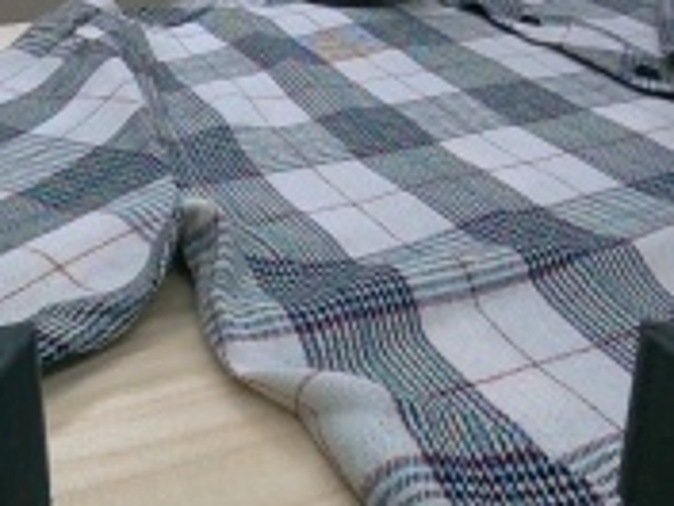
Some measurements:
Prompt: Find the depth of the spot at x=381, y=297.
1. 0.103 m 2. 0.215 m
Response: 2

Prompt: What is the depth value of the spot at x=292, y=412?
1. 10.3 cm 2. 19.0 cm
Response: 2

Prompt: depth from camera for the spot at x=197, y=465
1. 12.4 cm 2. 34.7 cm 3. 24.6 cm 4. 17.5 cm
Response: 4

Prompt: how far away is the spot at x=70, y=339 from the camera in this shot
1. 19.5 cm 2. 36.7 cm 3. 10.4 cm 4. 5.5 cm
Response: 1

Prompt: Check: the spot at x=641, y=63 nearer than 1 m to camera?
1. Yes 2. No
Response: 1

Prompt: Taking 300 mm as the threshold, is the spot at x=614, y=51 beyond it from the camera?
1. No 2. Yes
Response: 2

